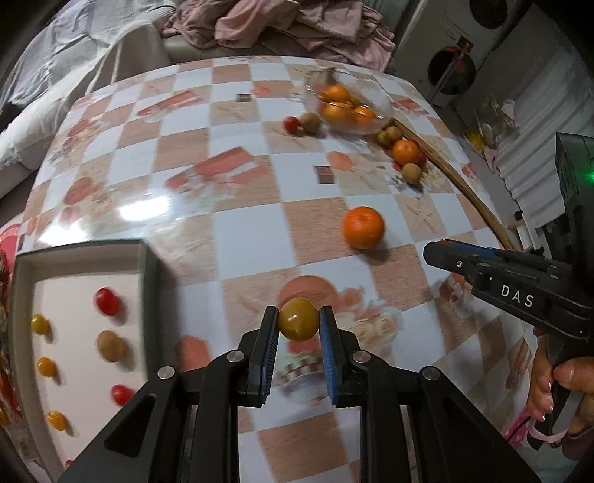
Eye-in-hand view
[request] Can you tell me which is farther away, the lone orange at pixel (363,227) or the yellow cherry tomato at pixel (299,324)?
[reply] the lone orange
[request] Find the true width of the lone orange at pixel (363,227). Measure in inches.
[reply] 1.5 in
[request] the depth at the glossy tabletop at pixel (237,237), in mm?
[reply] 191 mm
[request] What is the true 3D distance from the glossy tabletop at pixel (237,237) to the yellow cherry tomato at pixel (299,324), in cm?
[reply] 10.9 cm
